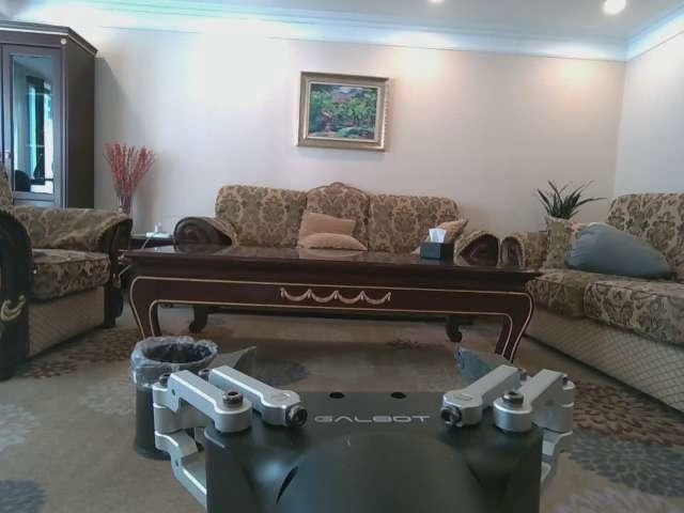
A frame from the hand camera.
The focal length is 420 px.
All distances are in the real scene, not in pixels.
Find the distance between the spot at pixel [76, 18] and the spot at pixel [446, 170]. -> About 348.4 cm.
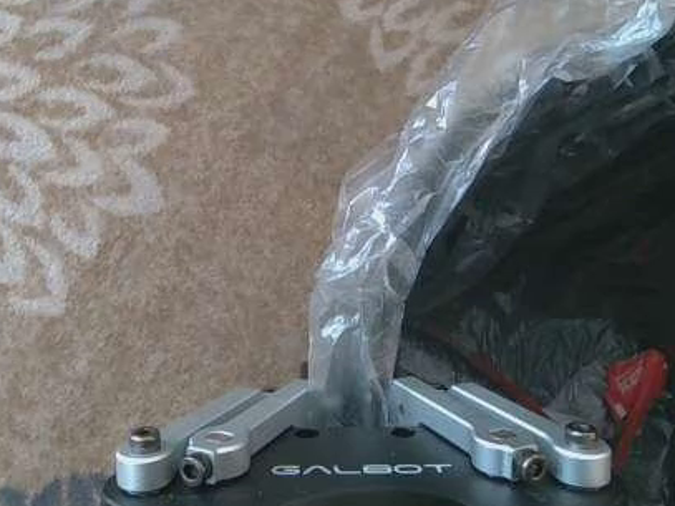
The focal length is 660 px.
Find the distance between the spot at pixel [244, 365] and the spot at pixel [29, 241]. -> About 17.9 cm.
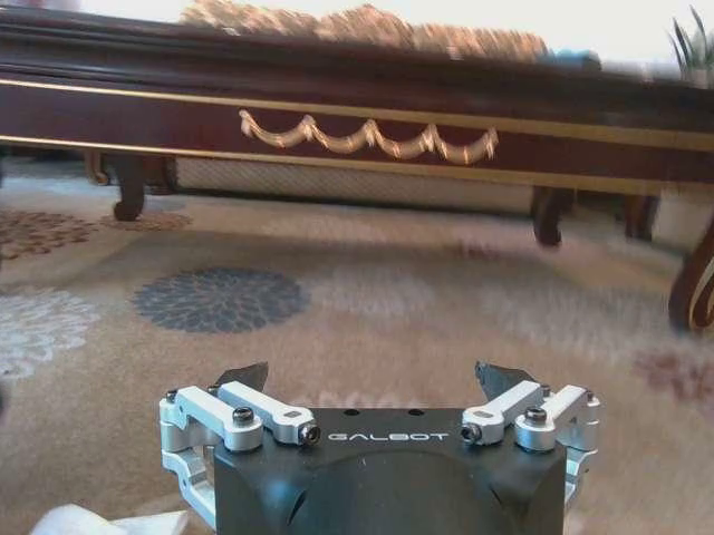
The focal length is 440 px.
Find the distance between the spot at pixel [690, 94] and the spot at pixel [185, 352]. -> About 97.6 cm.
